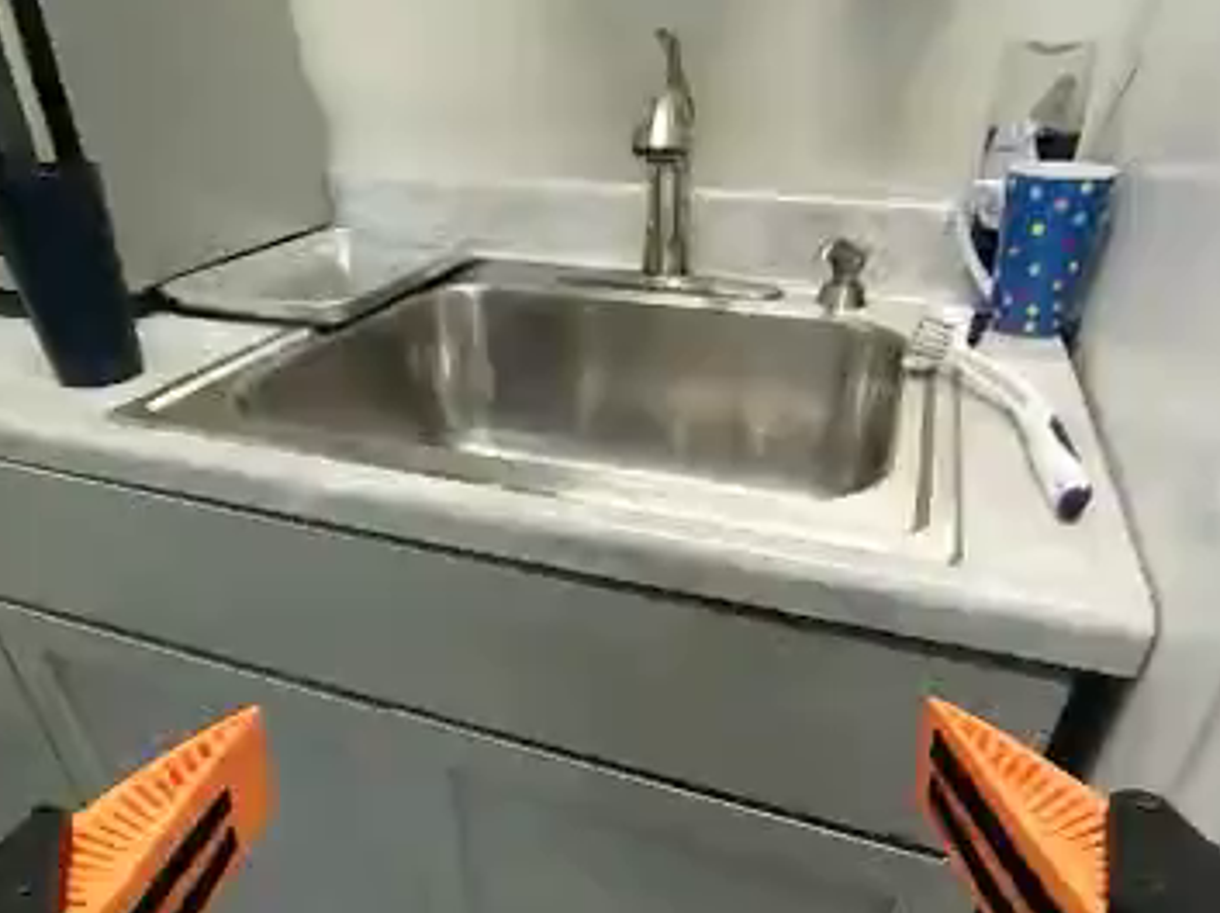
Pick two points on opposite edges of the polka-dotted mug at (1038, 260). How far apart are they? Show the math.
Physical size ≈ 14.1 cm
Edge pixels: (1038, 164), (1038, 333)
Apparent size = 333 - 164 = 169 px
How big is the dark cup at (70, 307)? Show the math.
Physical size ≈ 16.2 cm
Edge pixels: (34, 171), (91, 385)
Apparent size = sqrt((91 - 34)^2 + (385 - 171)^2) = 221 px
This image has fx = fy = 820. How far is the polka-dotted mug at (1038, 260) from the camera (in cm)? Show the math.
Depth = focal length * physical size / apparent size = 820 * 14.1 / 169 = 68.4 cm
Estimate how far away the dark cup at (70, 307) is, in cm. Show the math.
Depth = focal length * physical size / apparent size = 820 * 16.2 / 221 = 60.1 cm
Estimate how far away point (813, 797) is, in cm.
53.1
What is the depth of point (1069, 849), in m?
0.129
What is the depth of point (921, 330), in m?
0.655
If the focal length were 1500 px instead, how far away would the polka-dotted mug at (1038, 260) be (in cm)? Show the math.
Depth = focal length * physical size / apparent size = 1500 * 14.1 / 169 = 125.1 cm
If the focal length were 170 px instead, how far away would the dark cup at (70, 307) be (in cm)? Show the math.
Depth = focal length * physical size / apparent size = 170 * 16.2 / 221 = 12.5 cm
